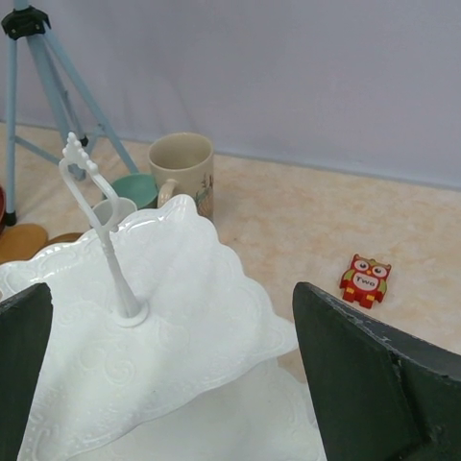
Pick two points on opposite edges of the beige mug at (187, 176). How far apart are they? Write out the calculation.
Real size ≈ 8.1 cm
Endpoints: (154, 176), (212, 176)
Apparent size = 212 - 154 = 58 px
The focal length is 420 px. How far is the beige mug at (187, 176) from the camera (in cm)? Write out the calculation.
Distance from the camera = focal length * real size / apparent size = 420 * 8.1 / 58 = 58.7 cm
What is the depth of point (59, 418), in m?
0.209
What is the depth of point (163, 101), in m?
0.805
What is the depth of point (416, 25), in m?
0.559
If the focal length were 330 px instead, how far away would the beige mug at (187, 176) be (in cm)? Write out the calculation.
Distance from the camera = focal length * real size / apparent size = 330 * 8.1 / 58 = 46.1 cm
